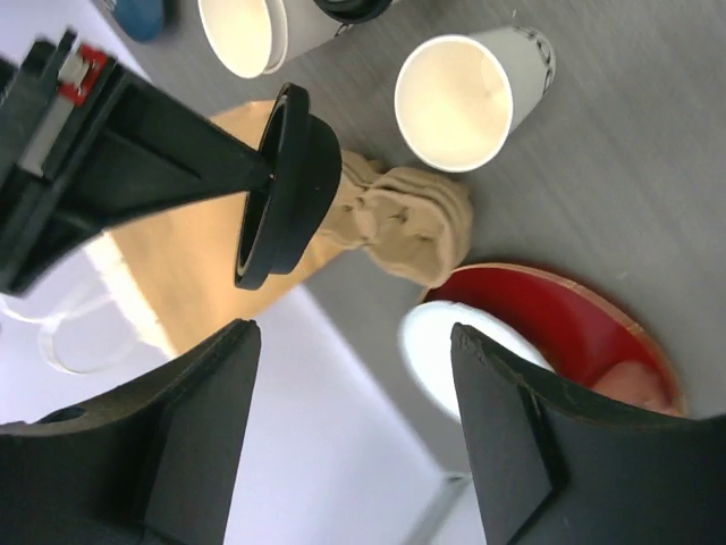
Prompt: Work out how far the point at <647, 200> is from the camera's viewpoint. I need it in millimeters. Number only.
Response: 349

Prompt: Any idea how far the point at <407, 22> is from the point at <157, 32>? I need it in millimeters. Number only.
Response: 400

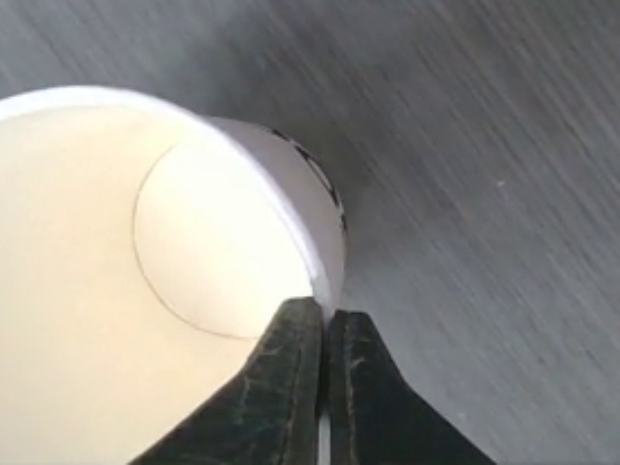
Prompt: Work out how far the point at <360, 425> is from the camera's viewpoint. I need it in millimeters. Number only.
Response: 91

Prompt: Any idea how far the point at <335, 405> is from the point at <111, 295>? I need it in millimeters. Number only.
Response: 131

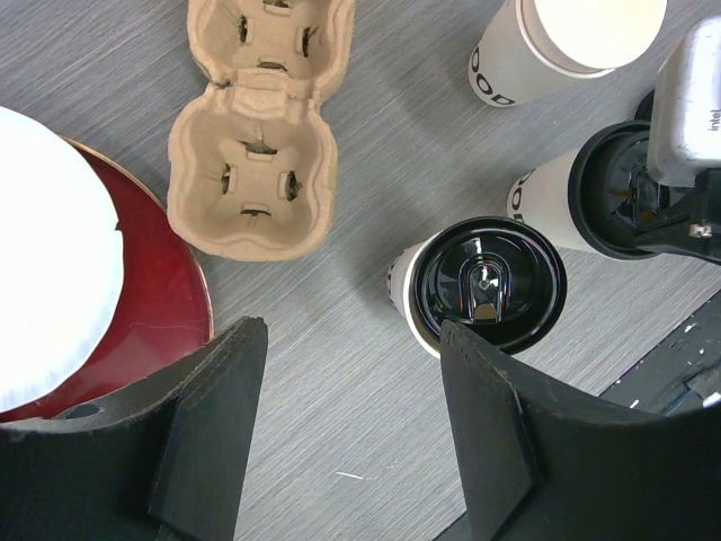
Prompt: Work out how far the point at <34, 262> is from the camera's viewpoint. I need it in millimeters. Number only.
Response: 308

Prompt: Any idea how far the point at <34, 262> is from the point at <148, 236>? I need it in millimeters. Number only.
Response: 76

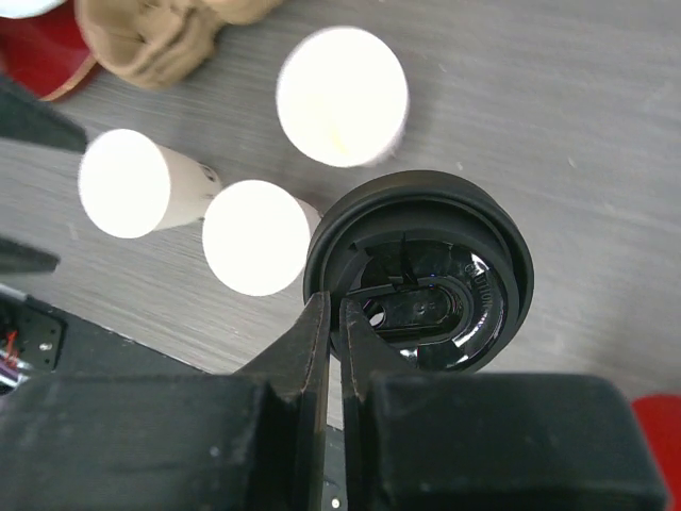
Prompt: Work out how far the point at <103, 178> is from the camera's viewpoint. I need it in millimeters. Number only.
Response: 354

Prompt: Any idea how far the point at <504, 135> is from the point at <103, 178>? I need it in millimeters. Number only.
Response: 355

